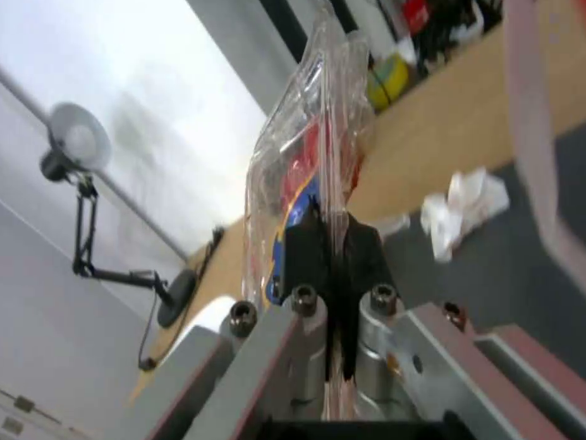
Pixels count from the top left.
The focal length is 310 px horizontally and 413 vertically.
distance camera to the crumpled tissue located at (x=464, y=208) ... 14 inches
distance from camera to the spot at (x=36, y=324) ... 41 inches
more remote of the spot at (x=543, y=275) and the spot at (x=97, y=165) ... The spot at (x=97, y=165)
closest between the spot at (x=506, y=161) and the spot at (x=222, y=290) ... The spot at (x=506, y=161)
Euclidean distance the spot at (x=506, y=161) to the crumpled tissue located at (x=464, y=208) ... 3 inches
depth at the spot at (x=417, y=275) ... 15 inches
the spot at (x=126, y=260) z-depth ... 43 inches
